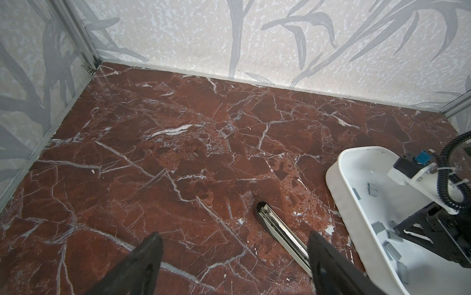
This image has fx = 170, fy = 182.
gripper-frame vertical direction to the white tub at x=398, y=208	down
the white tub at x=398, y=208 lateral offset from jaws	13.8 inches right
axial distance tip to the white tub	7.6 inches
